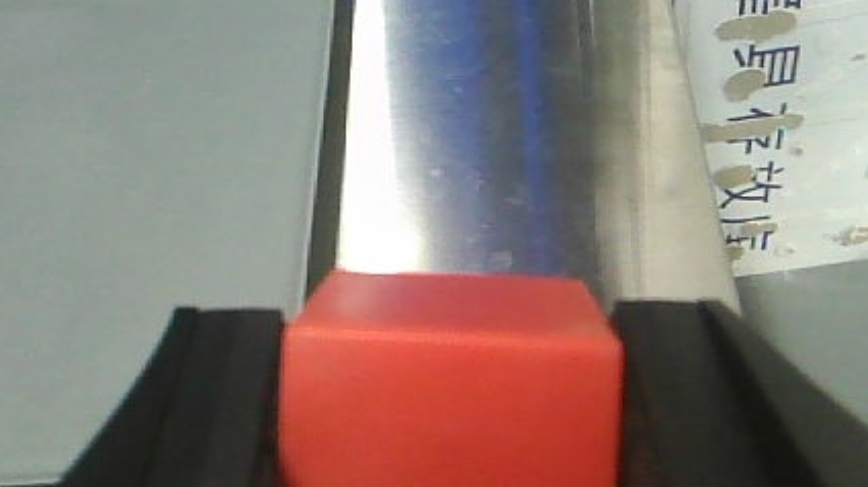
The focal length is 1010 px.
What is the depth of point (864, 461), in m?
0.08
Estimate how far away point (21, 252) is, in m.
0.35
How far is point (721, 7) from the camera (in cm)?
91.1
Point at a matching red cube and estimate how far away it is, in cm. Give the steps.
Location: (451, 451)
Edges: (279, 447), (619, 447)
Apparent span = 619 - 279 = 340 px
Actual span ≈ 3.2 cm
Depth = focal length × actual span / apparent span = 1010 × 3.2 / 340 = 9.5 cm
